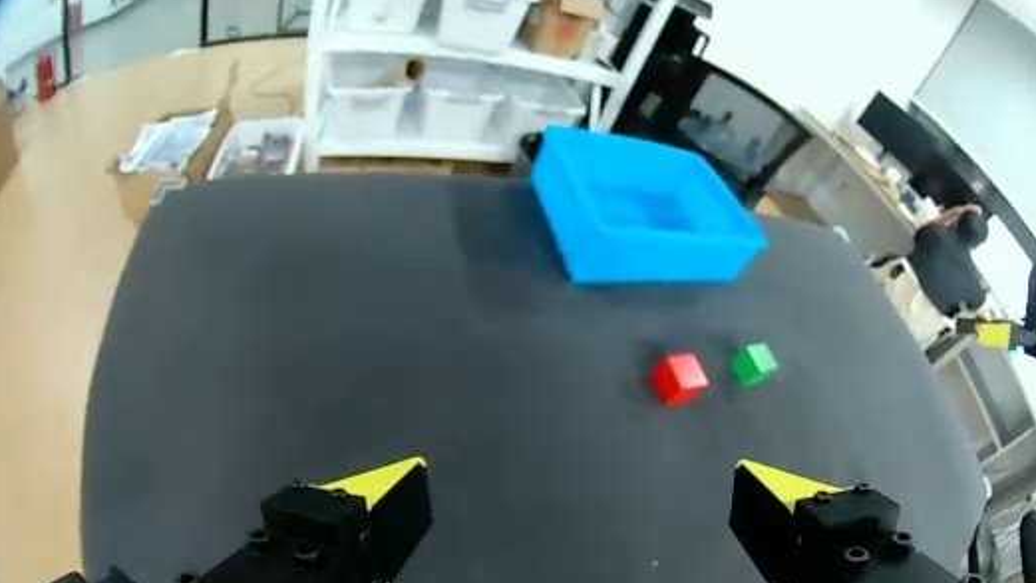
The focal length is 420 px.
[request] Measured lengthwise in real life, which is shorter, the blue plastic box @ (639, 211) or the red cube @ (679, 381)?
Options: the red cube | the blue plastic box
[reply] the red cube
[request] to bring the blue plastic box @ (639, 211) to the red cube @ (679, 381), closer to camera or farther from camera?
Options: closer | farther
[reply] closer
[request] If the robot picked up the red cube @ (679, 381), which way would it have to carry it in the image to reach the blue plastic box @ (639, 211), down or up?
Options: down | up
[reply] up
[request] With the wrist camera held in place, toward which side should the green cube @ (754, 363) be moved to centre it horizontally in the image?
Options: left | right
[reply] left
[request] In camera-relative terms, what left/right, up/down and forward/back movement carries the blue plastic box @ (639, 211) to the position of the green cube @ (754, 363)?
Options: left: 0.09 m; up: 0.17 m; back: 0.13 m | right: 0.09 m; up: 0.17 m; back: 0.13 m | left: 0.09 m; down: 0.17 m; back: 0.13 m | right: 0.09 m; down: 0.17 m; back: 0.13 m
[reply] right: 0.09 m; down: 0.17 m; back: 0.13 m
